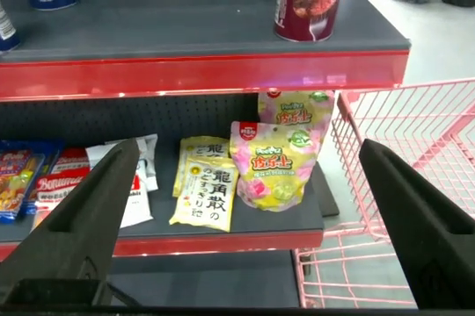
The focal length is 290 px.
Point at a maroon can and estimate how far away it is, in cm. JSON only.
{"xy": [306, 17], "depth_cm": 28.8}
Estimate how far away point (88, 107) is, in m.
0.741
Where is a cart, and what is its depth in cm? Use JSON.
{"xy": [454, 131], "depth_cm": 71.2}
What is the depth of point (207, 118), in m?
0.763
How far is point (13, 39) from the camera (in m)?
0.312
